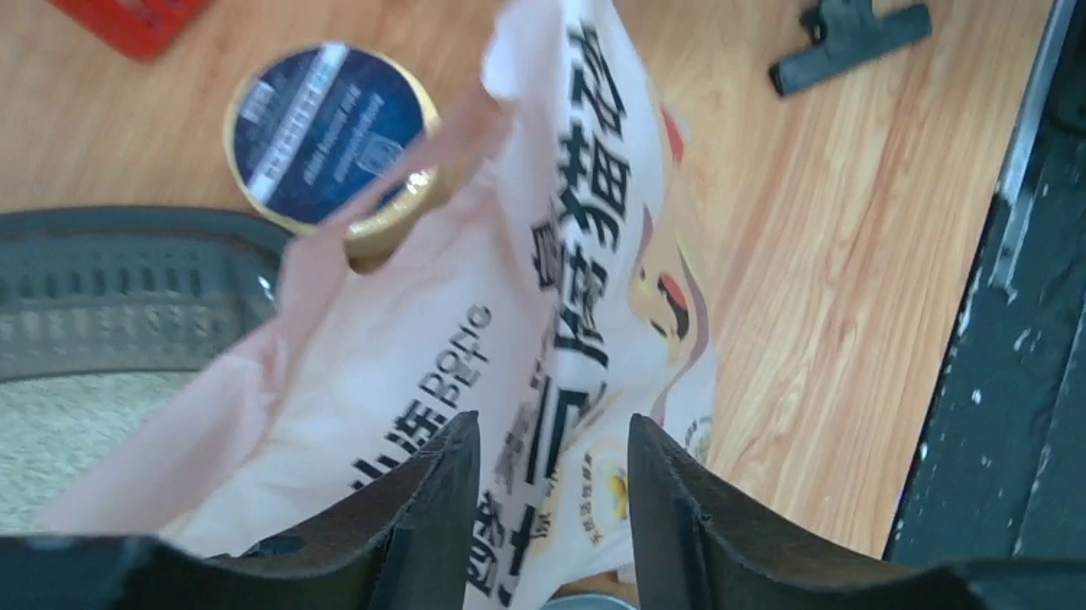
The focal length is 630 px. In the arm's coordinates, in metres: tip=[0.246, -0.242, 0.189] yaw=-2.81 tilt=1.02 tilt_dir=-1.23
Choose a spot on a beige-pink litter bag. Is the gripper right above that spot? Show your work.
Beige-pink litter bag: at (318, 405)
Spot straight below the gripper: (552, 431)
Error right in the picture ≈ -0.064 m
Error up in the picture ≈ 0.004 m
Picture right, in the arm's axes = (cos(yaw), sin(yaw)) = (cos(-2.81), sin(-2.81)) = (-0.946, -0.326)
Picture up, in the arm's axes = (-sin(yaw), cos(yaw)) = (0.326, -0.946)
Move = error right * picture right + error up * picture up = -0.064 * (-0.946, -0.326) + 0.004 * (0.326, -0.946) = (0.062, 0.017) m
Goal = tip + move = (0.246, -0.242) + (0.062, 0.017) = (0.308, -0.225) m
Length of the move = sqrt(0.062^2 + 0.017^2) = 0.064 m
Lined up (within 0.02 m)? 0.064 >= 0.02, so no
